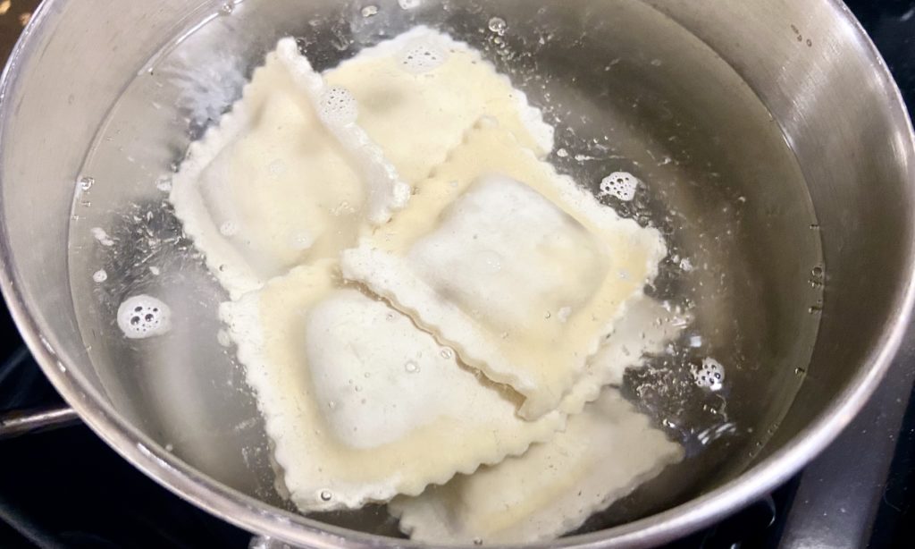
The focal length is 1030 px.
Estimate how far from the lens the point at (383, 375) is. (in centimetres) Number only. 20.7
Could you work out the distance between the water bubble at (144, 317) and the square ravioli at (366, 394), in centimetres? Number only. 5.7
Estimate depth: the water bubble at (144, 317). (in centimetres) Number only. 22.6
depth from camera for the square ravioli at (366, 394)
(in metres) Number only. 0.205
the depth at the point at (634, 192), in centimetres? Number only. 24.6
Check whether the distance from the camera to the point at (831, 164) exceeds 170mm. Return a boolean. True
